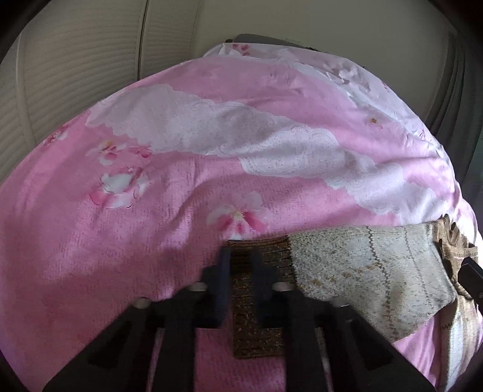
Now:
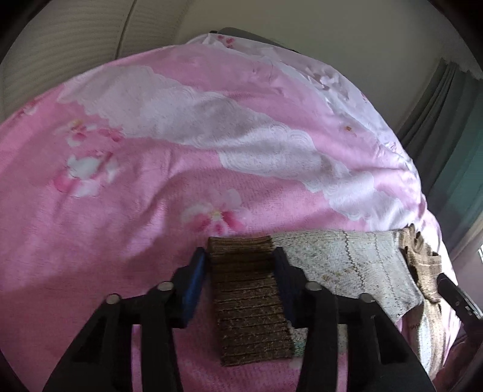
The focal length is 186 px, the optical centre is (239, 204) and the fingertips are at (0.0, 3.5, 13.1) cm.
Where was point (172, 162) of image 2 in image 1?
[197, 172]
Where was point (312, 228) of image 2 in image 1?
[334, 225]
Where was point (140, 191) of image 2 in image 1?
[169, 200]
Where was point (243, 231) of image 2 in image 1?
[264, 230]
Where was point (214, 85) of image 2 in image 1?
[233, 94]
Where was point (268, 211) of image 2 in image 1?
[289, 210]
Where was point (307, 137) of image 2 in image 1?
[330, 135]
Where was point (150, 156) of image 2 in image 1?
[176, 168]
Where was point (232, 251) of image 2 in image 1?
[249, 252]
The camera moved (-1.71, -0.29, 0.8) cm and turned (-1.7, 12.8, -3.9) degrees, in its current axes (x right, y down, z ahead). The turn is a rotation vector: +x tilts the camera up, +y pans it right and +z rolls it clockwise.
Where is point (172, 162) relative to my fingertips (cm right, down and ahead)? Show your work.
Same point in image 1: (197, 172)
Lens distortion: too large to triangulate
Depth by eye ≈ 15.8 cm
Right of the camera ≈ -6.0 cm
Down from the camera ≈ -3.8 cm
From the fingertips = (right, down, depth) − fingertips = (-6.0, -3.8, 15.8) − (0.0, 3.5, 13.1) = (-6.0, -7.3, 2.7) cm
Between the fingers? no
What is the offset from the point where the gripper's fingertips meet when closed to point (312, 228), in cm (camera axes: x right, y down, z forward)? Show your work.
Same point in image 1: (334, 225)
Lens distortion: too large to triangulate
Depth by eye ≈ 16.3 cm
Right of the camera ≈ 6.9 cm
Down from the camera ≈ 2.2 cm
From the fingertips = (right, down, depth) − fingertips = (6.9, 2.2, 16.3) − (0.0, 3.5, 13.1) = (6.9, -1.3, 3.2) cm
Between the fingers? no
